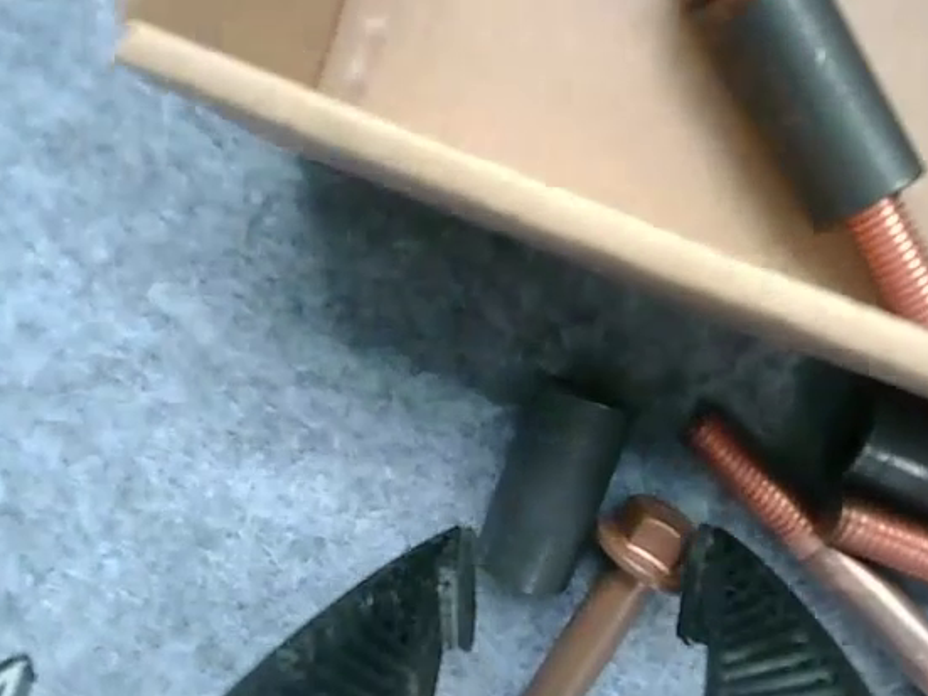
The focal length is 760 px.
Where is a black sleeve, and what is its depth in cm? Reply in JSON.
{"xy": [553, 487], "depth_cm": 12.4}
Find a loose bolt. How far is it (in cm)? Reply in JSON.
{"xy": [561, 664], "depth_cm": 13.3}
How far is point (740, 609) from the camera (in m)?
0.102
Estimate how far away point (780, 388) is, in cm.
13.3
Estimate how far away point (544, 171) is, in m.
0.129
